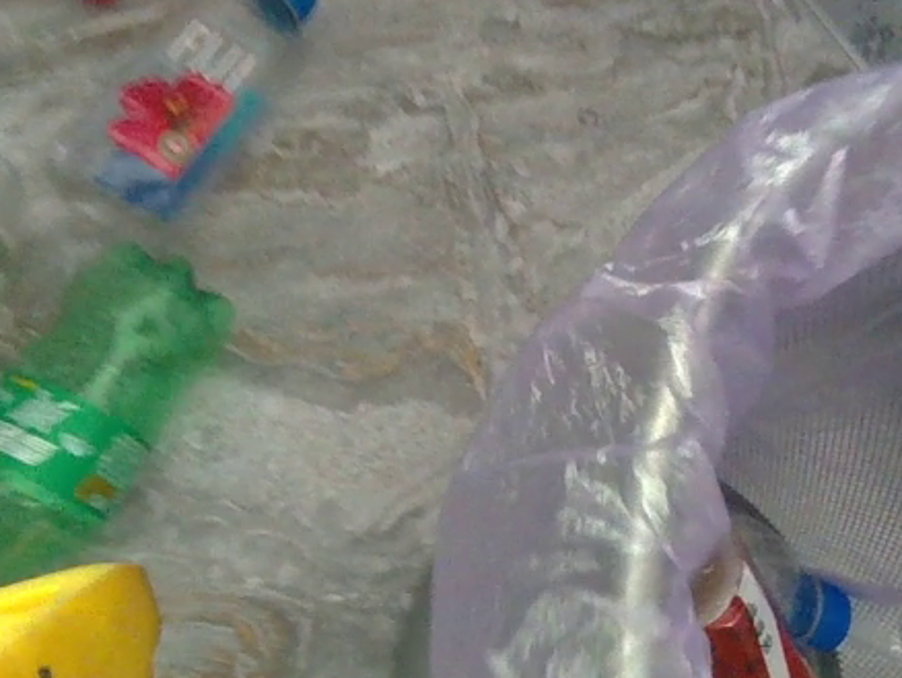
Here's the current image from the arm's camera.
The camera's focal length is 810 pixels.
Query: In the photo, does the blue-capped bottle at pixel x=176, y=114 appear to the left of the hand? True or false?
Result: true
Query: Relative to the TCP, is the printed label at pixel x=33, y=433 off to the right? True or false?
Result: false
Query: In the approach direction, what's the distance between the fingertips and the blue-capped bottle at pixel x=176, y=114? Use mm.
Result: About 278mm, forward only.
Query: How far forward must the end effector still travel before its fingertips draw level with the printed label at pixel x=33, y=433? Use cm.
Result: Estimated 15.7cm.
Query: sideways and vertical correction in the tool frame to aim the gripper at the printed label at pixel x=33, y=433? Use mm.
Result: The gripper should go 178mm left and 87mm down.
